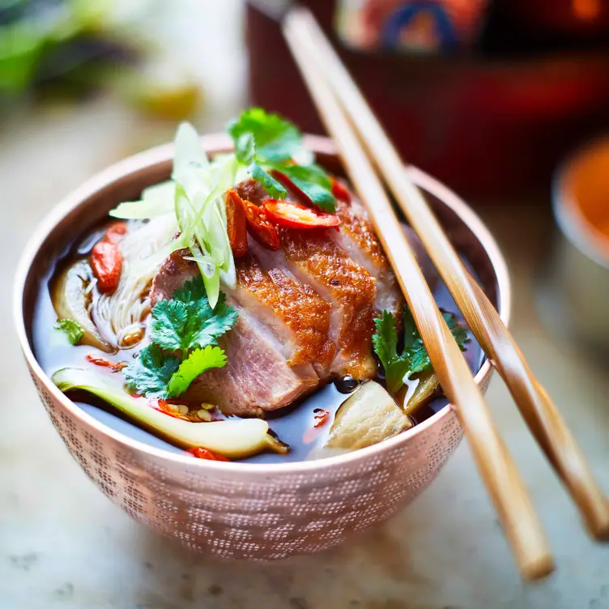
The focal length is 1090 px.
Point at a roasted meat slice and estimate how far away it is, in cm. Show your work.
Pixel: (259, 338)
Edge pixels: (185, 250), (304, 393)
Span in pixels = √((304 − 185)² + (393 − 250)²) = 186 px
Real span ≈ 5.9 cm
Depth = focal length × real span ÷ span in pixels = 1090 × 5.9 ÷ 186 = 34.6 cm
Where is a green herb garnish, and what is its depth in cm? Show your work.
Pixel: (181, 342)
Edge pixels: (144, 393), (220, 293)
Span in pixels = √((220 − 144)² + (393 − 293)²) = 126 px
Real span ≈ 4.0 cm
Depth = focal length × real span ÷ span in pixels = 1090 × 4.0 ÷ 126 = 34.6 cm
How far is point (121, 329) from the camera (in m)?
0.37
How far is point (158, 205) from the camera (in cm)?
36.6
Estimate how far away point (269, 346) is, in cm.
34.4
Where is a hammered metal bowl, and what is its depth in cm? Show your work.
Pixel: (246, 488)
Edge pixels: (15, 306), (420, 488)
Span in pixels = √((420 − 15)² + (488 − 306)²) = 444 px
Real span ≈ 13.4 cm
Depth = focal length × real span ÷ span in pixels = 1090 × 13.4 ÷ 444 = 32.9 cm
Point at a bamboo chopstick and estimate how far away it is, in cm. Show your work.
Pixel: (429, 327)
Edge pixels: (287, 15), (547, 574)
Span in pixels = √((547 − 287)² + (574 − 15)²) = 617 px
Real span ≈ 18.0 cm
Depth = focal length × real span ÷ span in pixels = 1090 × 18.0 ÷ 617 = 31.8 cm
